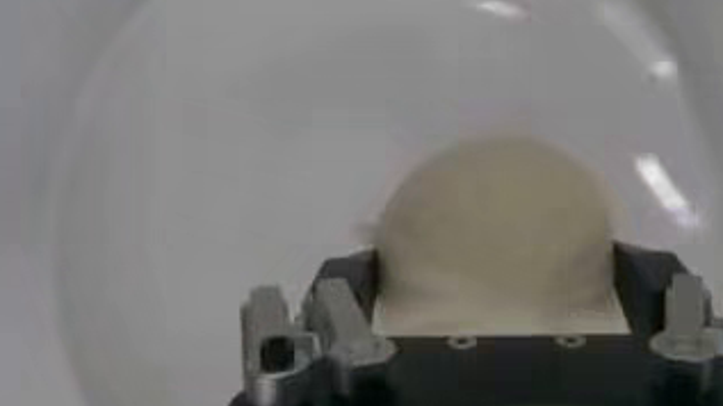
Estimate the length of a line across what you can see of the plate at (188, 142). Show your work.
True size: about 29.2 cm
Edges: (62, 293), (639, 14)
Size in pixels = sqrt((639 - 62)^2 + (293 - 14)^2) = 641 px
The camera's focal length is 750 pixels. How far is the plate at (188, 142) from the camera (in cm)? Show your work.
Depth = focal length * true size / size in pixels = 750 * 29.2 / 641 = 34.2 cm
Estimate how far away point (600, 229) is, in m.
0.233
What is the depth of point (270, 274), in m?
0.349
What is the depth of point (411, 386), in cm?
14.5
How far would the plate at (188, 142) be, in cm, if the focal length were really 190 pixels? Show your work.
Depth = focal length * true size / size in pixels = 190 * 29.2 / 641 = 8.7 cm
